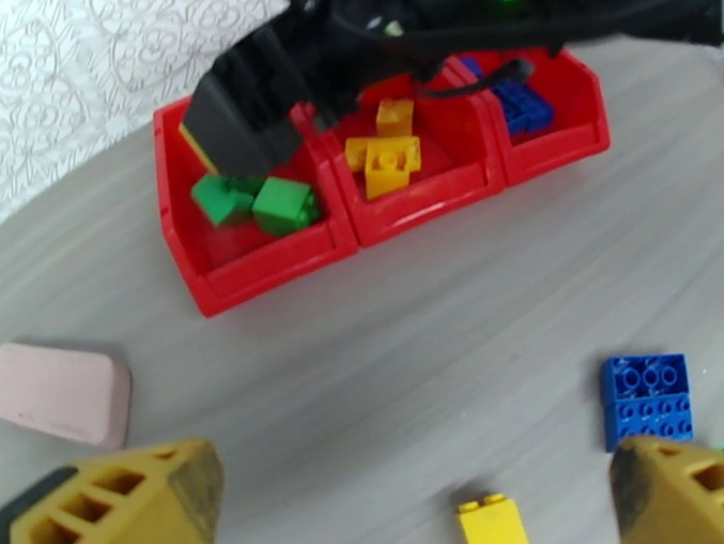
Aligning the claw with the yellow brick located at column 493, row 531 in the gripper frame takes 0.05 m right and 0.15 m down.
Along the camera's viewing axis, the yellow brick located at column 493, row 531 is 0.21 m out.
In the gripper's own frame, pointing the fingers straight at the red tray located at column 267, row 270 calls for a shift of 0.09 m left and 0.06 m down.
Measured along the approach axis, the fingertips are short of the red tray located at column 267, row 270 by 0.20 m.
